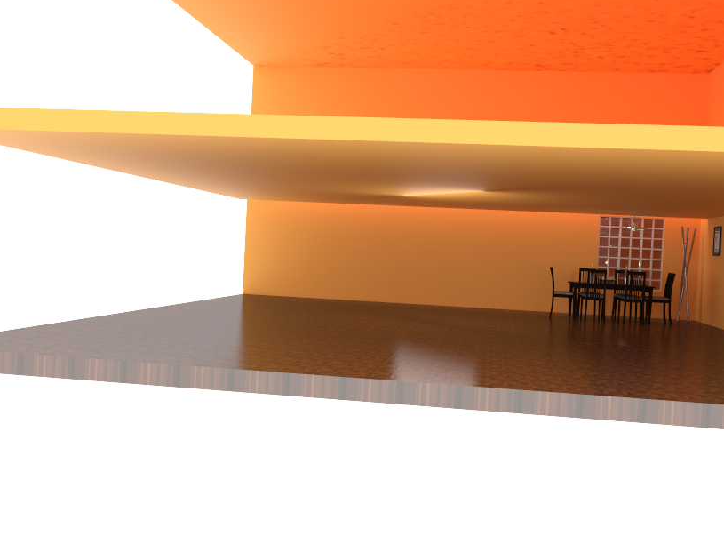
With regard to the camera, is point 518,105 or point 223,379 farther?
point 518,105

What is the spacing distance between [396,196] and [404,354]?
4462 millimetres

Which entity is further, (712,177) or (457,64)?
(457,64)

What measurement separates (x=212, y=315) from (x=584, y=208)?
18.8 ft

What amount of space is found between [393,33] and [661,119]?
5.00 m

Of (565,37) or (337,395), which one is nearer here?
(337,395)

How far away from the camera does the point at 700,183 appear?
7.39 metres

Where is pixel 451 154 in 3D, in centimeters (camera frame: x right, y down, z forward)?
(71, -93, 618)

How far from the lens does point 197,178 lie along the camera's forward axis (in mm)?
9877

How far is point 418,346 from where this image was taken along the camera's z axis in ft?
25.6

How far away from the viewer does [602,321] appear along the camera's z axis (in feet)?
39.9

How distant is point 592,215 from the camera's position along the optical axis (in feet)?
44.4

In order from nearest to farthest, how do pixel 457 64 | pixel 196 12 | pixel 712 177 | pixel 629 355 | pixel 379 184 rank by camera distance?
pixel 712 177 < pixel 629 355 < pixel 379 184 < pixel 196 12 < pixel 457 64

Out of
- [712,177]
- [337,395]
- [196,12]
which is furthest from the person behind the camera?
[196,12]

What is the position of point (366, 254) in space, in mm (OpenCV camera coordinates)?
(81, -313, 14184)

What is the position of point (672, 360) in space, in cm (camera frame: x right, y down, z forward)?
(302, 86, 762)

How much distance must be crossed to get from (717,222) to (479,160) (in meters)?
7.40

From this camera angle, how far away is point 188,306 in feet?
37.0

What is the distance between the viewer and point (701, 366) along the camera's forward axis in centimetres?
726

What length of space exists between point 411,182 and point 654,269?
21.0ft

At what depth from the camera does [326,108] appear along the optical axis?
14.2 metres

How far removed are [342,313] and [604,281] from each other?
406 centimetres

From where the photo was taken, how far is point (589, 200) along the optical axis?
10185 mm
